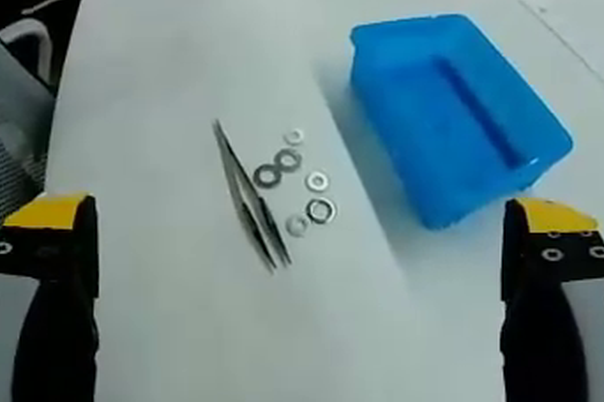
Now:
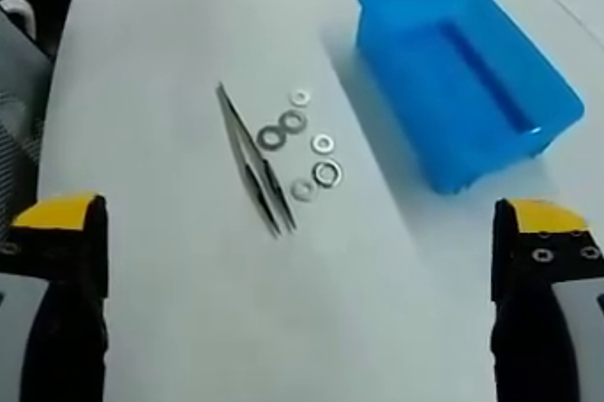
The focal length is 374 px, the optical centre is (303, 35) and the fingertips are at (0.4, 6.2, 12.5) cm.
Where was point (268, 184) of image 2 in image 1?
[264, 221]
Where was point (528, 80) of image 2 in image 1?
[520, 115]
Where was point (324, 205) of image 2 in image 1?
[318, 240]
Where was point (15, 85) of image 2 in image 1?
[16, 116]
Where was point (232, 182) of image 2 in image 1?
[228, 218]
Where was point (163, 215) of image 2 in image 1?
[161, 247]
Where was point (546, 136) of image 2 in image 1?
[536, 171]
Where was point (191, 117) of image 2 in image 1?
[187, 151]
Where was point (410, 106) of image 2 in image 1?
[403, 144]
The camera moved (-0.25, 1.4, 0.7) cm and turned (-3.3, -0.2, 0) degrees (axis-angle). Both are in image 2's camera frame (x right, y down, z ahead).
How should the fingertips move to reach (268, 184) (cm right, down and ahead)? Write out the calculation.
In image 1: (264, 221)
Lens distortion: too large to triangulate
Estimated depth ≈ 21.5 cm
Right of the camera ≈ -2.1 cm
Down from the camera ≈ 9.1 cm
From the fingertips = (right, down, depth) − fingertips = (-2.1, 9.1, 21.5) − (0.4, 6.2, 12.5) = (-2.5, 2.9, 9.0) cm
Would closing now pinch that exact spot? no
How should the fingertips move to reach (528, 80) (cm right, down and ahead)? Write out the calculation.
In image 1: (520, 115)
Lens distortion: too large to triangulate
Estimated depth ≈ 25.6 cm
Right of the camera ≈ 17.8 cm
Down from the camera ≈ 3.5 cm
From the fingertips = (right, down, depth) − fingertips = (17.8, 3.5, 25.6) − (0.4, 6.2, 12.5) = (17.4, -2.7, 13.1) cm
Would closing now pinch that exact spot? no
